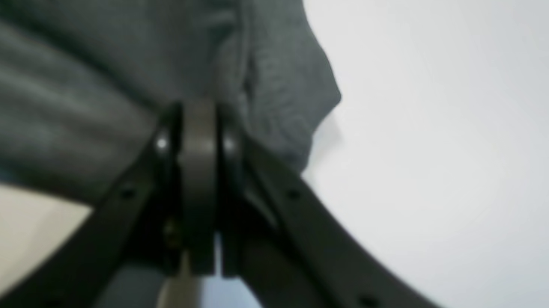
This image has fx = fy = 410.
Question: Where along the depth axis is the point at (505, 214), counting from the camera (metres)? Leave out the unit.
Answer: 0.167

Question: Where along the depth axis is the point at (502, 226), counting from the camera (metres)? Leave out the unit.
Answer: 0.165

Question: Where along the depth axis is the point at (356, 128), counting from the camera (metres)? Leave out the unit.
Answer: 0.145

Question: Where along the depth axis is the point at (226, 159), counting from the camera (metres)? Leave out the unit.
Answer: 0.093

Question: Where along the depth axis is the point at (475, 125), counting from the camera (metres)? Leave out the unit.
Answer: 0.171

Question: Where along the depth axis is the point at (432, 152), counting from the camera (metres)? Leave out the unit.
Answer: 0.157

